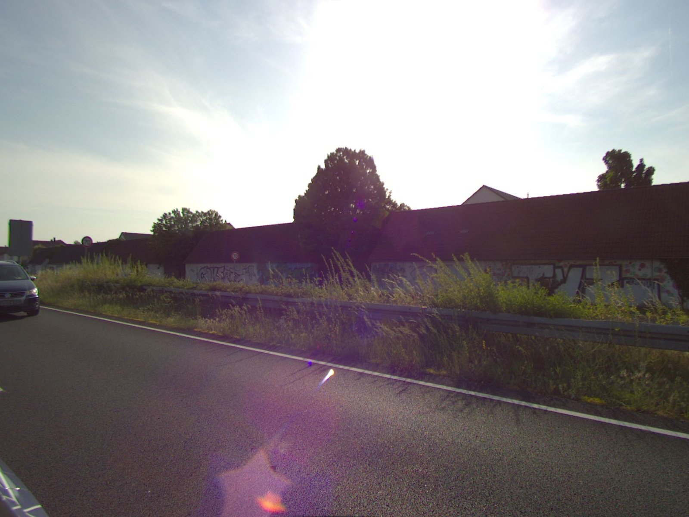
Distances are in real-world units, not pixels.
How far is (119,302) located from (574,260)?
22679 millimetres

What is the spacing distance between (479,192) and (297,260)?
2096 cm

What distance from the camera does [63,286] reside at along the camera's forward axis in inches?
781

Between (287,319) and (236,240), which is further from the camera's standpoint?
(236,240)

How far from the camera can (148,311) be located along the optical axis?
1321cm

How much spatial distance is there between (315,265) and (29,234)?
19.5 meters

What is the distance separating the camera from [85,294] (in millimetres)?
15507

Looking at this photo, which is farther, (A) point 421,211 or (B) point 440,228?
(A) point 421,211

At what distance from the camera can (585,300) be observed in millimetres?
6554

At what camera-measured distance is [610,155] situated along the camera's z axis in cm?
3404

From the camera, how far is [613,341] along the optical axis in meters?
5.69

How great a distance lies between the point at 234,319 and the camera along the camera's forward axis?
32.0ft

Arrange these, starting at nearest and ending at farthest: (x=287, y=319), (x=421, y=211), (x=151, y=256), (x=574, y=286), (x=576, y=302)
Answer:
(x=576, y=302)
(x=287, y=319)
(x=574, y=286)
(x=421, y=211)
(x=151, y=256)

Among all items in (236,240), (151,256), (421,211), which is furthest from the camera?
(151,256)

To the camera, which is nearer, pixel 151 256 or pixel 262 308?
pixel 262 308

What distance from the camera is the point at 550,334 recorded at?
247 inches

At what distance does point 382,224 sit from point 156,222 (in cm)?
3372

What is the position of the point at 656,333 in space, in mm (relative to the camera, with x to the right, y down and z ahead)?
(3973, 932, 5532)

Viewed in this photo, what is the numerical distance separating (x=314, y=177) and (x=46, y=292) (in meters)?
20.6

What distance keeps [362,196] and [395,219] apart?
365 cm

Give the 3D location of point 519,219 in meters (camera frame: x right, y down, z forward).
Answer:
(11.35, -2.49, 27.96)

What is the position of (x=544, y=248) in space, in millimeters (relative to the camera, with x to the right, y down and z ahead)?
(11718, -574, 25292)

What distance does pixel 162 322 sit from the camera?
11057 millimetres
